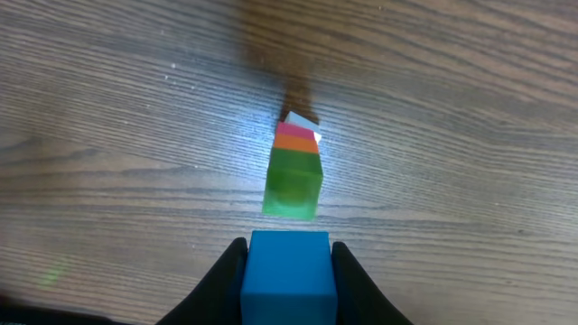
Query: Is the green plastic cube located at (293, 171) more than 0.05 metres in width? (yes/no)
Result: no
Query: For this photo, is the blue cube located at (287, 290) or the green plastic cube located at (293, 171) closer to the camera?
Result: the blue cube
